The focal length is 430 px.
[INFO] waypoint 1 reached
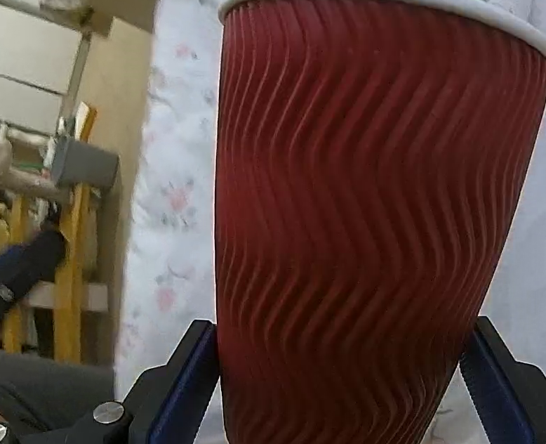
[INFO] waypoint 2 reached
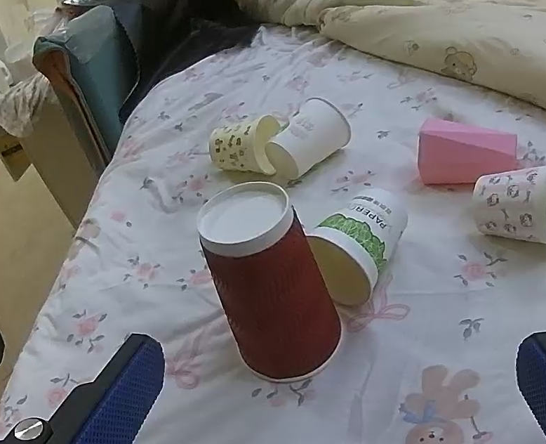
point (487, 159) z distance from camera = 369 mm.
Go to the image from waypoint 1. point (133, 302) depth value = 362 mm.
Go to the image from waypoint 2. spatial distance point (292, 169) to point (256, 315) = 234 mm.
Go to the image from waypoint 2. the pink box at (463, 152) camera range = 380 mm.
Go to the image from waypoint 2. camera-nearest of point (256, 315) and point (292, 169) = Point (256, 315).
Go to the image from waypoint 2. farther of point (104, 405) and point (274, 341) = Point (274, 341).
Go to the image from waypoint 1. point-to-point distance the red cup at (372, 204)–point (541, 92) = 45 mm.
